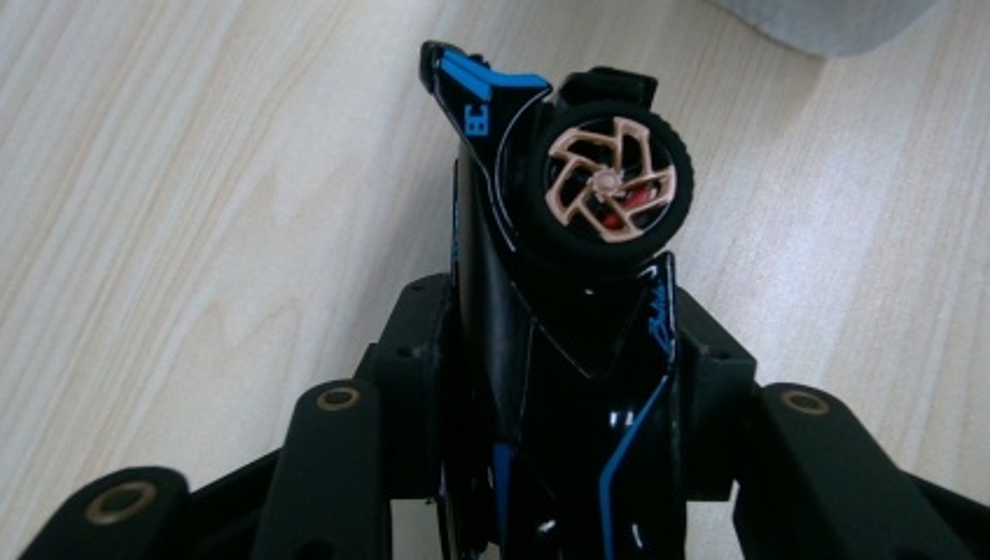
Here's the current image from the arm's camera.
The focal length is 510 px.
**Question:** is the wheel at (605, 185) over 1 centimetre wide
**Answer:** Yes

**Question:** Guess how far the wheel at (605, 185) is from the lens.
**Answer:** Depth: 69 millimetres.

